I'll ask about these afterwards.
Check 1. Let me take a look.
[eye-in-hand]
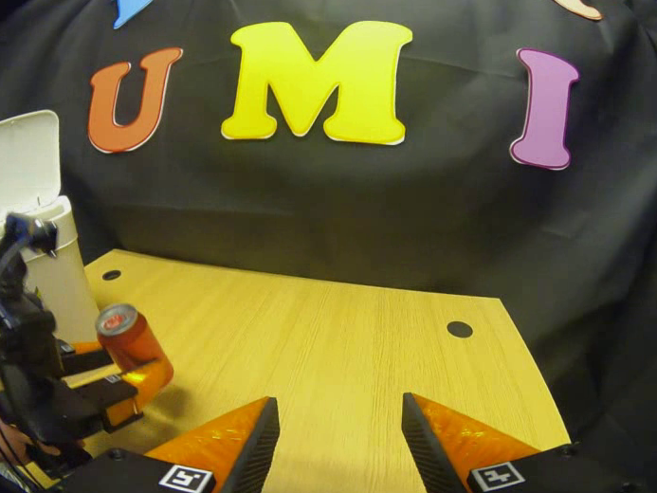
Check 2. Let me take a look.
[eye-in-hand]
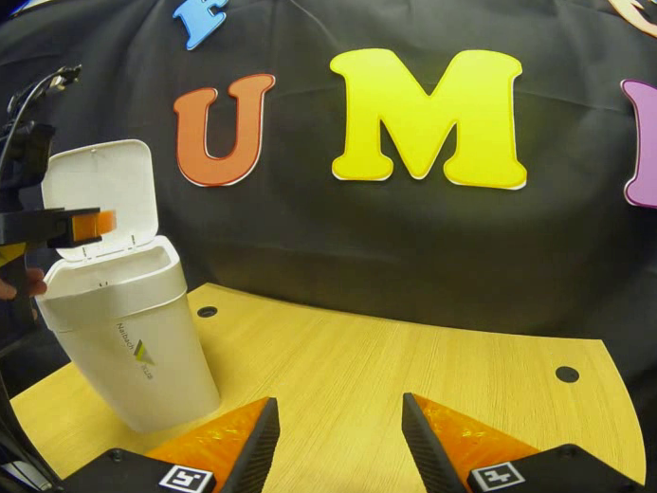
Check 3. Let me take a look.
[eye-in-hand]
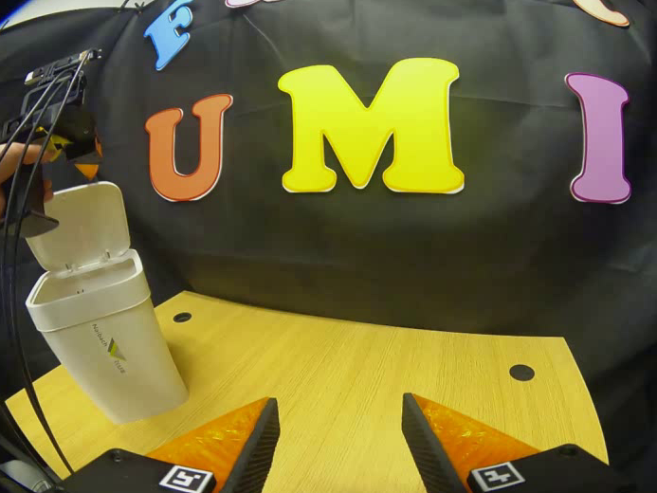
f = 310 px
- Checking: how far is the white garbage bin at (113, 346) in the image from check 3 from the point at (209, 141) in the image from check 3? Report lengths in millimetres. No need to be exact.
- 525 millimetres
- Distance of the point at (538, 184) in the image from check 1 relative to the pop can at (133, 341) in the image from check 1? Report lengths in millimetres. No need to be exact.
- 687 millimetres
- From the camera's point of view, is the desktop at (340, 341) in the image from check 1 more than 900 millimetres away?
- No
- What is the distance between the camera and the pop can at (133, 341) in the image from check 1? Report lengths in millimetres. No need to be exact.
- 230 millimetres
